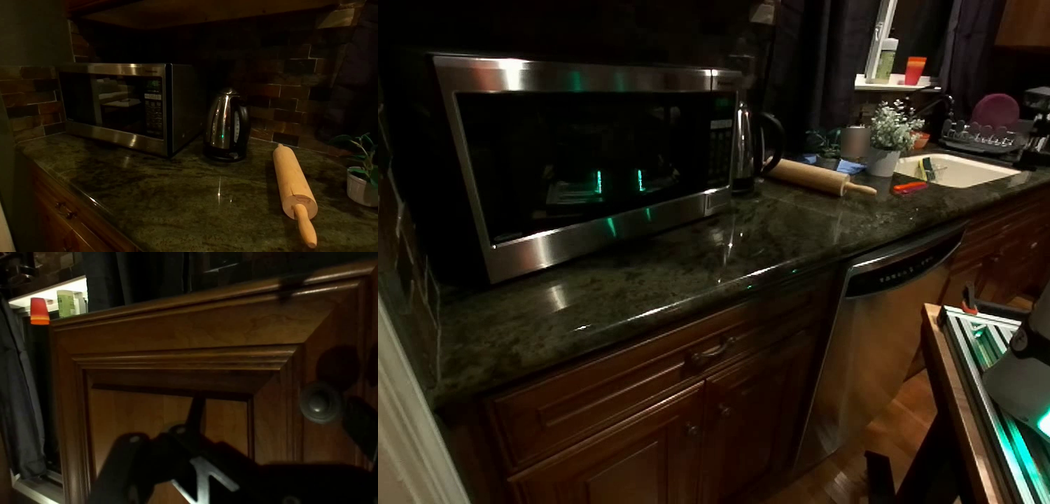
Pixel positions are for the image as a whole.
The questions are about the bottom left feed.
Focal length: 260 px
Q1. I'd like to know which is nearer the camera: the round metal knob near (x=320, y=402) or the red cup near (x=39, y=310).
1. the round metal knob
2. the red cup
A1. 1.

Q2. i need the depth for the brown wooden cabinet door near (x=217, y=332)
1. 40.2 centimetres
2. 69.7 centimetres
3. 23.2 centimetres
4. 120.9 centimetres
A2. 3.

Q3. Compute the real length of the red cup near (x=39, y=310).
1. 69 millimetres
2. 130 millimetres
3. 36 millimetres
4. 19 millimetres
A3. 2.

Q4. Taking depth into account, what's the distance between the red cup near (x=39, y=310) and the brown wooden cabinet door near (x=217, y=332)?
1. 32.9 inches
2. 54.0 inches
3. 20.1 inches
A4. 2.

